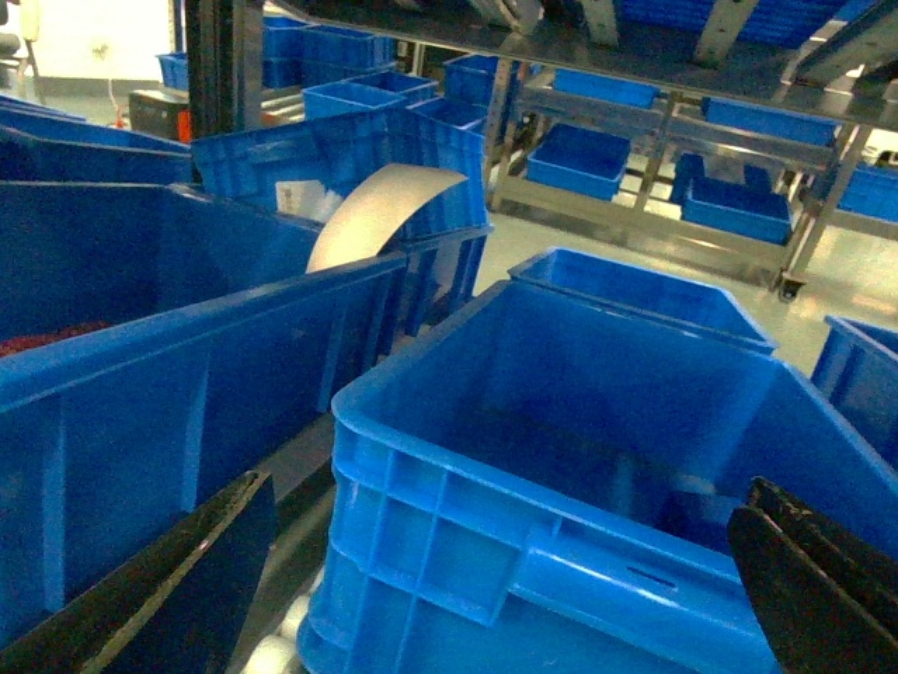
required TCP move to reach the deep blue crate at (561,563) - 4 cm right; 13 cm down; 8 cm forward
